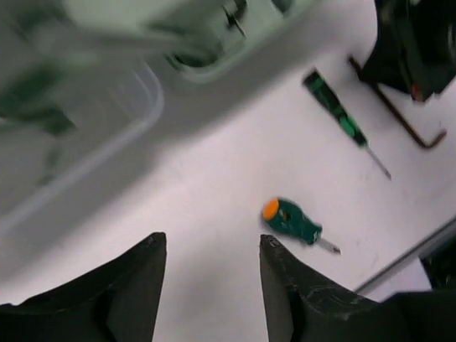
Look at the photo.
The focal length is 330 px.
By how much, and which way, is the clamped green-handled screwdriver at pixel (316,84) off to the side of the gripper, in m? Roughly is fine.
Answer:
Right: 0.10 m.
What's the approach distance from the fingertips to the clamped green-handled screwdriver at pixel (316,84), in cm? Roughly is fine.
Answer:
22 cm.
